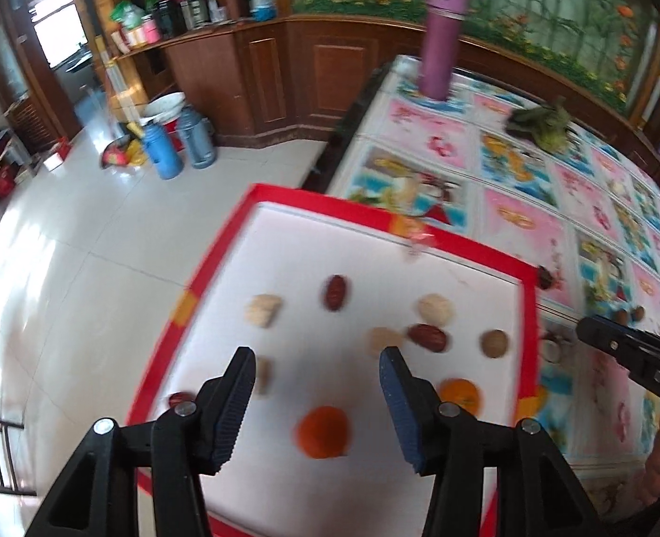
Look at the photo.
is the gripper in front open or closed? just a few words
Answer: it's open
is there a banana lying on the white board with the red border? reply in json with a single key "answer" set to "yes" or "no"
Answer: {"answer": "no"}
More than 50 centimetres between the camera and pixel 439,152? (yes/no)
Answer: no
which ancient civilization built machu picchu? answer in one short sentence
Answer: Machu Picchu was built by the Inca.
Please tell me the depth of pixel 177,63 as seen from the camera. I need it in centimetres. No need to be exact. Number only.
Answer: 105
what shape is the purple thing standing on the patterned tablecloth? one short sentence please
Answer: It's shaped like a tall, upright cylinder.
Measure the straight-line distance from the red-rimmed tray seen at 206,296 to pixel 224,495. I need it in centimetres. No need to be exact. Number only.
Answer: 15
For this image, determine the depth of the red-rimmed tray seen at 206,296. I need it in centimetres. No need to be exact. Number only.
Answer: 21
